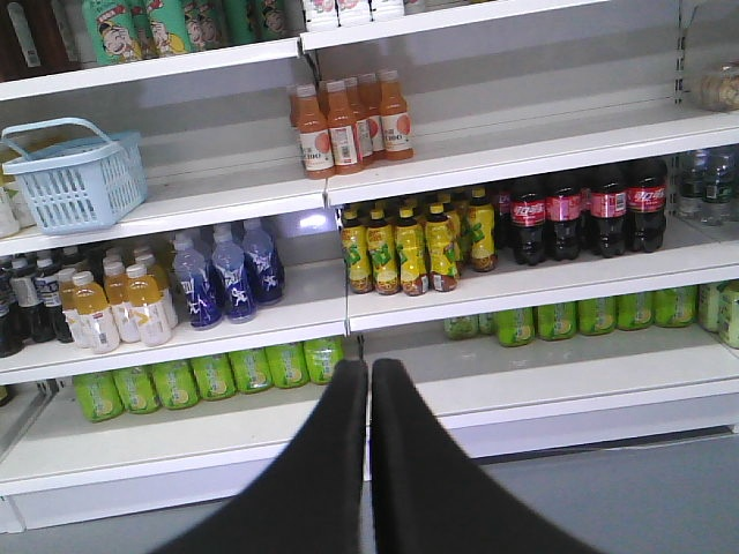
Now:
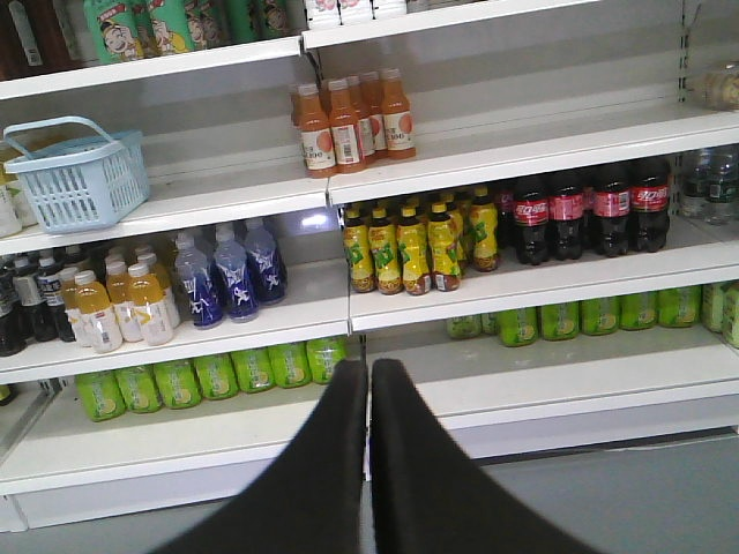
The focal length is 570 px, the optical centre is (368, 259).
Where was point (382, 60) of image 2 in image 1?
[381, 61]
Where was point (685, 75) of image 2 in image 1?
[681, 76]
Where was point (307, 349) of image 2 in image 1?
[305, 349]
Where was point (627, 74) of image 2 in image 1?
[624, 75]
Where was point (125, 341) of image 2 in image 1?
[122, 341]
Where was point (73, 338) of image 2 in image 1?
[70, 339]
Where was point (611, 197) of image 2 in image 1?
[608, 198]
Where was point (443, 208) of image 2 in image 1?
[441, 209]
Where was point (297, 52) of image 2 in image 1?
[295, 53]
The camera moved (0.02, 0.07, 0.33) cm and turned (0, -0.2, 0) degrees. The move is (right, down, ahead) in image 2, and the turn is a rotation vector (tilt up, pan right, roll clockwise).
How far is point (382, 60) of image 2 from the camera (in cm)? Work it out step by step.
Same point in image 1: (381, 61)
Lens distortion: small
Corrected for the turn = (381, 61) rotated by (0, 0.2, 0) degrees = (383, 61)
Shift in x = 383 - 382 = 1 px, too small to triangulate
Depth ≈ 140.6 cm
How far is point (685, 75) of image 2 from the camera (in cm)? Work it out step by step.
Same point in image 1: (681, 76)
Lens distortion: small
Corrected for the turn = (681, 76) rotated by (0, 0.2, 0) degrees = (684, 76)
Shift in x = 684 - 685 = -1 px, too small to triangulate
Depth ≈ 141.5 cm
